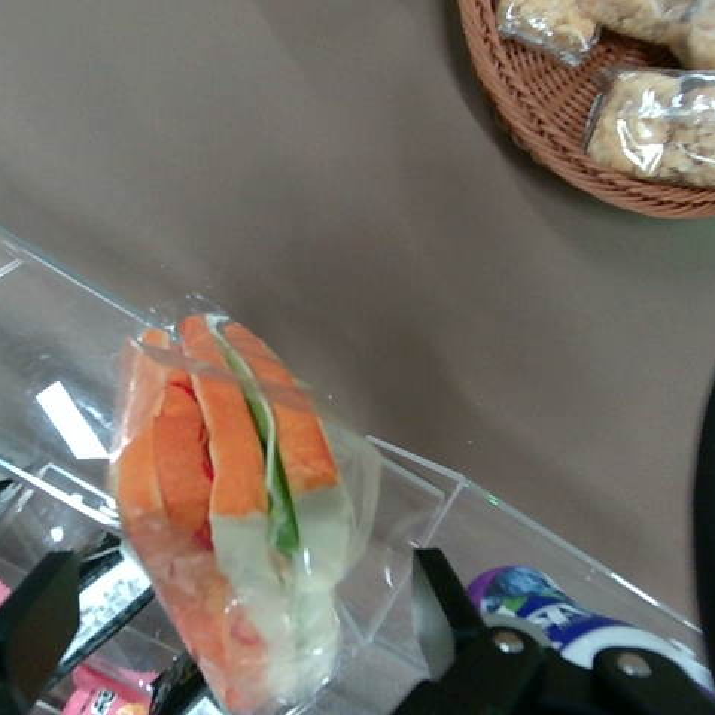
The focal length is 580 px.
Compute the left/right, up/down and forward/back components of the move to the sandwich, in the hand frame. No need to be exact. 0.00 meters left, then 0.03 meters up, then 0.03 meters back
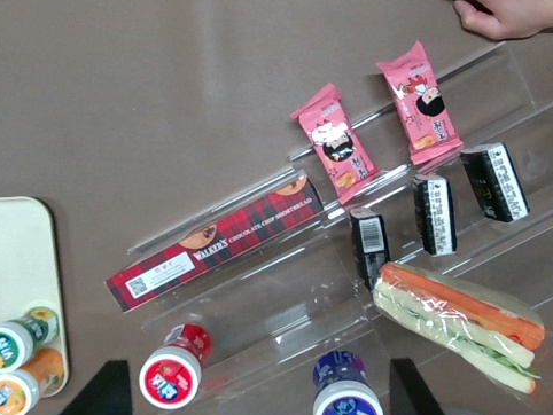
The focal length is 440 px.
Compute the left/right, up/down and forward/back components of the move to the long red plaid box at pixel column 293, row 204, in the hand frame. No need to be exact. 0.01 meters right, then 0.02 meters up, then 0.30 meters forward
